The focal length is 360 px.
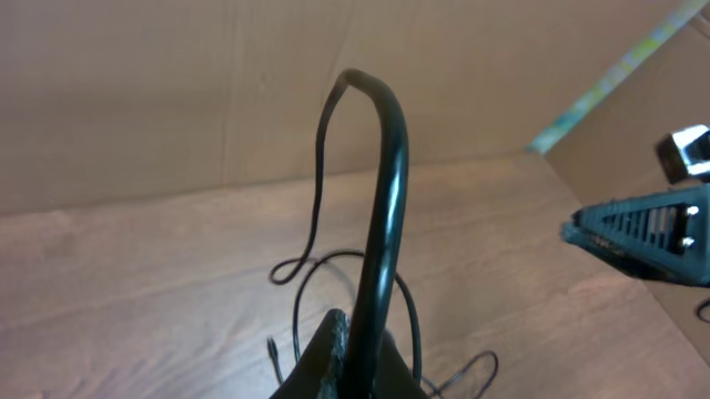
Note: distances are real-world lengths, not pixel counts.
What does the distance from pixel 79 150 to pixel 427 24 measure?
50.8 cm

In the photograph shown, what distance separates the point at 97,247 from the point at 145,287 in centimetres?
9.6

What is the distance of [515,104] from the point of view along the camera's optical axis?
80.5 centimetres

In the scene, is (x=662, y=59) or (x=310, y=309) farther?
(x=662, y=59)

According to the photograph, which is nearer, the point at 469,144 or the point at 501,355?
the point at 501,355

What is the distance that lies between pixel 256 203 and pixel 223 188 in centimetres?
6.4

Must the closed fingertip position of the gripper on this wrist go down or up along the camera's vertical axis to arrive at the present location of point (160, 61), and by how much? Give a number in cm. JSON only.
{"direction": "up", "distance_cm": 19.5}

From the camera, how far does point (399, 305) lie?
0.62m

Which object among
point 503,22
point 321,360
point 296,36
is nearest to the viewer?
point 321,360

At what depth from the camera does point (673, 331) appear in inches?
31.75

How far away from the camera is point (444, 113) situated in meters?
0.72

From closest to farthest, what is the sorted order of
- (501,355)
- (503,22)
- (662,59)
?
(503,22) → (501,355) → (662,59)

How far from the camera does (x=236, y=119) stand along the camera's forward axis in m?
0.53

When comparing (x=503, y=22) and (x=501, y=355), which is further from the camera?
(x=501, y=355)

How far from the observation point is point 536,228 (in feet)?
2.80

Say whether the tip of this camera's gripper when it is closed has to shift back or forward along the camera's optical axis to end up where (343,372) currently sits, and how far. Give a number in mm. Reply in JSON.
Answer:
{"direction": "back", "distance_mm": 29}

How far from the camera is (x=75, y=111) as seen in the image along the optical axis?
1.391 feet

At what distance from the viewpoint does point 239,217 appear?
623 mm

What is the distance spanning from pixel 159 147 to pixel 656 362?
1.02m

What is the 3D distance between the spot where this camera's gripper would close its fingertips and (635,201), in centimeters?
26.7

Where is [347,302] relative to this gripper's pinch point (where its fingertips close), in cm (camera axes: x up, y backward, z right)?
(-13.6, -50.4, -1.3)

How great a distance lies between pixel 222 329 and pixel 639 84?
1017mm

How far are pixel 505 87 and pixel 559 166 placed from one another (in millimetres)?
430

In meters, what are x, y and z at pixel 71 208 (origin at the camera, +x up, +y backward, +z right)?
(-0.014, -0.541, -0.432)

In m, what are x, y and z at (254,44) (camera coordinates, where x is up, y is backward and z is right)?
(0.192, -0.444, -0.126)

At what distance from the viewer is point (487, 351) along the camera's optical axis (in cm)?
62.9

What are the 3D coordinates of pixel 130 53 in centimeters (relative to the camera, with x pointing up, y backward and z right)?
(16.2, -39.5, -25.0)
